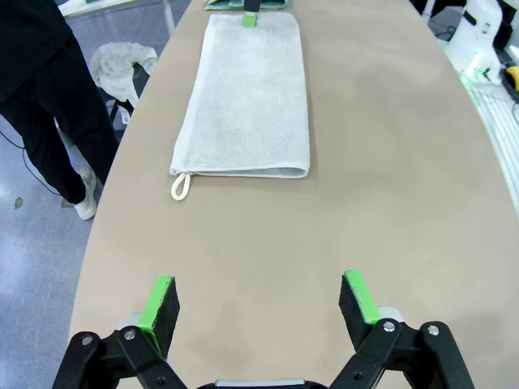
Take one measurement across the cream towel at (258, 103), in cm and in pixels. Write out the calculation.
Real size ~ 18.0 cm
Endpoints: (187, 107), (307, 101)
Apparent size = sqrt((307 - 187)**2 + (107 - 101)**2) = 120 px
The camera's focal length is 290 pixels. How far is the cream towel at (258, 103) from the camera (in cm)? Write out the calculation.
Depth = focal length * real size / apparent size = 290 * 18.0 / 120 = 43.5 cm
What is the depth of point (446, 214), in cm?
32.9
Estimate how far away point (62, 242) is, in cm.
127.0
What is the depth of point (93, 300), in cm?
29.1
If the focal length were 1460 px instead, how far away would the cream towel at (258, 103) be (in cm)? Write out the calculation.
Depth = focal length * real size / apparent size = 1460 * 18.0 / 120 = 219.0 cm
